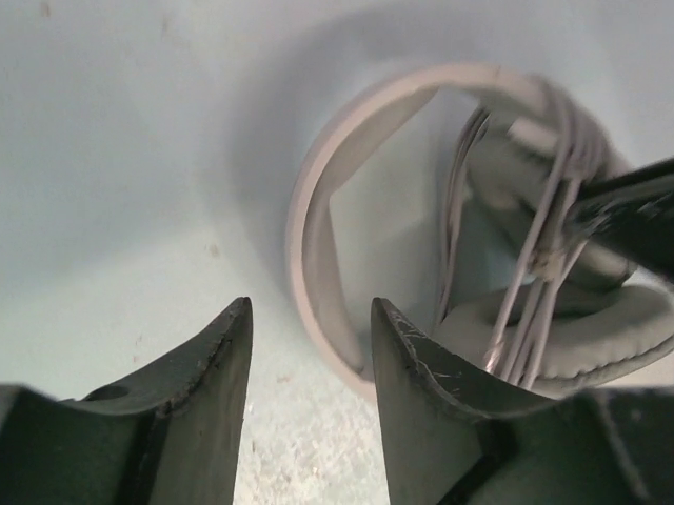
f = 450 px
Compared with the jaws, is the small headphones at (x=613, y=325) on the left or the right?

Going by the photo, right.

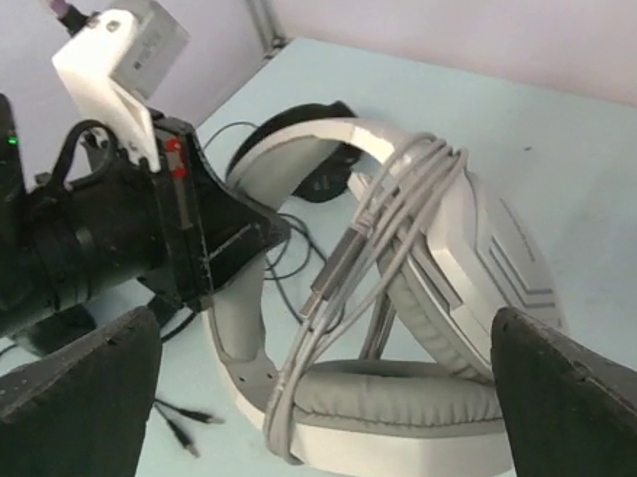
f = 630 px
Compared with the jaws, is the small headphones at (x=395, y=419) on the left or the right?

Going by the photo, right.

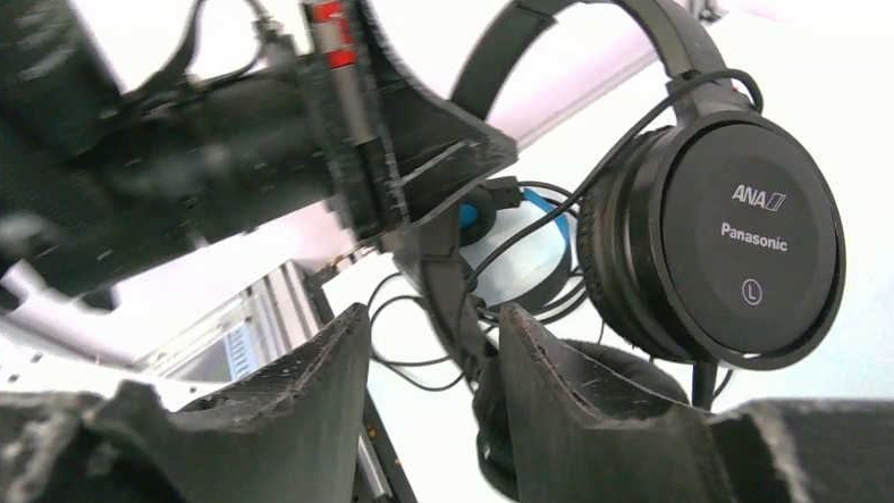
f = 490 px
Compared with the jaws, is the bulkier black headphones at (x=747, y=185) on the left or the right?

Going by the photo, right.

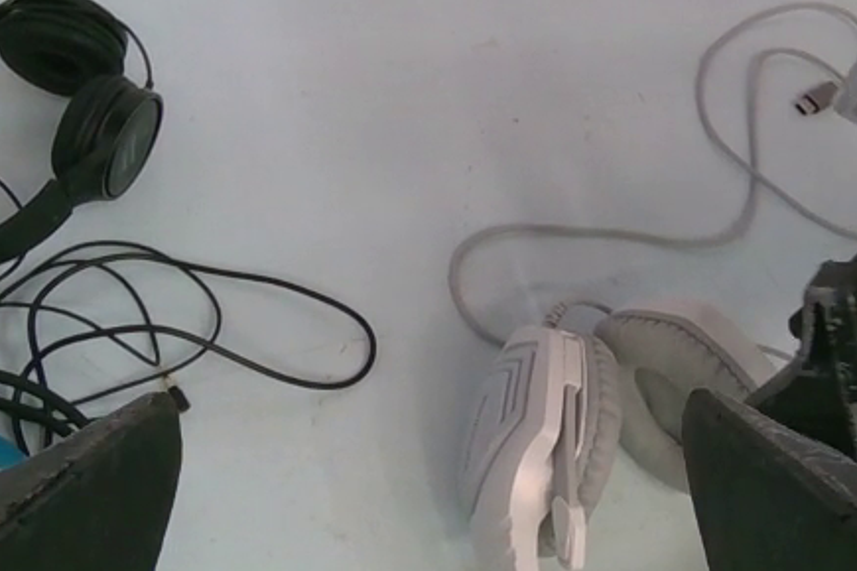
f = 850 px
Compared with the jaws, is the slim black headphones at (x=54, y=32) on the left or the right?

Going by the photo, left.

